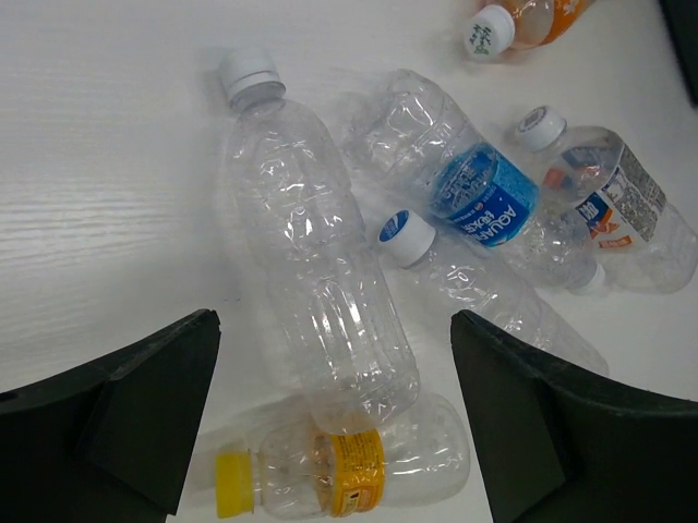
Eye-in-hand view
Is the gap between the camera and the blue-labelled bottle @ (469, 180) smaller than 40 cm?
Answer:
Yes.
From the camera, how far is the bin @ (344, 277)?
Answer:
This photo doesn't show any bin.
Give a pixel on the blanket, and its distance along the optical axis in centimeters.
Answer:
I don't see the blanket anywhere in the frame.
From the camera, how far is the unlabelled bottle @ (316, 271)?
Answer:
Maybe 22.7 cm.
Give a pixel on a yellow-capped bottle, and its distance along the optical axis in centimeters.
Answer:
(338, 463), 22.8 cm
